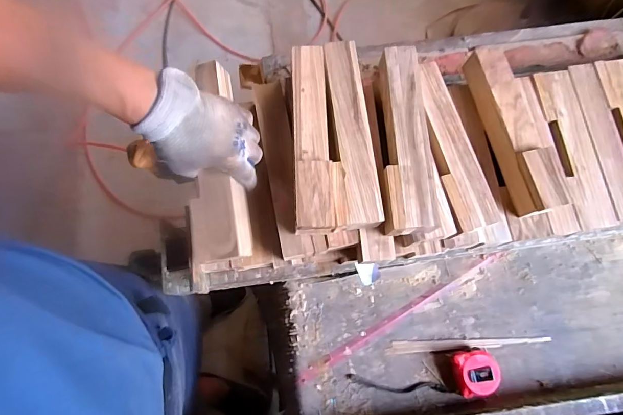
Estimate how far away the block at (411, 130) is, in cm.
51.5
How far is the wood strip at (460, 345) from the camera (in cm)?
60.5
